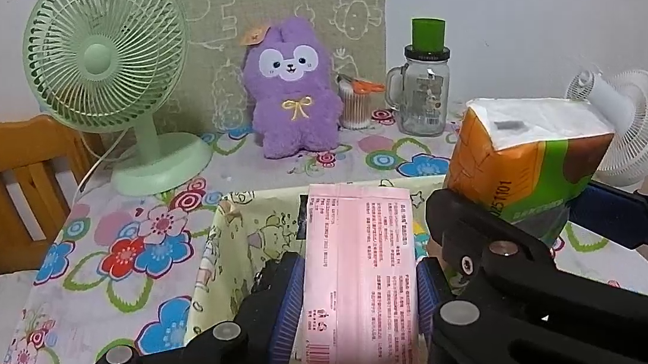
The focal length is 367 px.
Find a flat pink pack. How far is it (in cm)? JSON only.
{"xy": [363, 313], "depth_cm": 10.8}
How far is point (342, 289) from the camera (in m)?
0.11
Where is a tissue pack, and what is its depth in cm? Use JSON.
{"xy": [526, 158], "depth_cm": 9.1}
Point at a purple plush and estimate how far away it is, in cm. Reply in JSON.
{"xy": [292, 93], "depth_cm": 51.4}
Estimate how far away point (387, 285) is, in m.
0.11
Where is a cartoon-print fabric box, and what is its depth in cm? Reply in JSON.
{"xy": [226, 265], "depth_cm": 24.7}
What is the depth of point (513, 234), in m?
0.09
